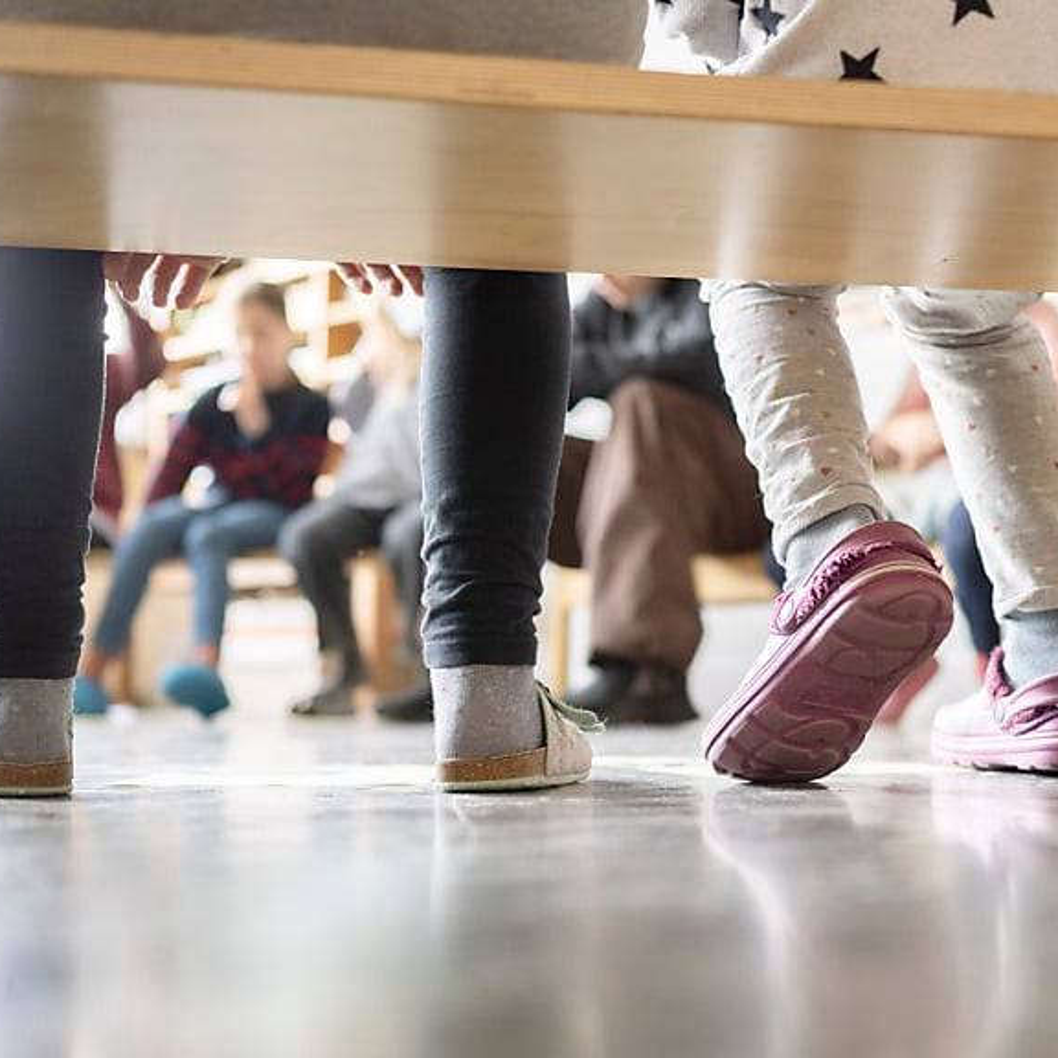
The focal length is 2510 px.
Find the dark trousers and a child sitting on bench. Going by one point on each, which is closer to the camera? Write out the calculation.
Dark trousers: pixel (24, 450), depth ≈ 144.4 cm
Child sitting on bench: pixel (232, 513), depth ≈ 454.5 cm
Comparison: 144.4 < 454.5
Answer: dark trousers
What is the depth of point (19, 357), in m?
1.448
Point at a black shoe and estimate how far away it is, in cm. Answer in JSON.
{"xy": [638, 695], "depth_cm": 329.2}
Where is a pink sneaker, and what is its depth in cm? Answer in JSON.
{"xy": [832, 658], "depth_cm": 148.8}
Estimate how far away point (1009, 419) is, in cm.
169.3
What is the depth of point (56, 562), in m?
1.451
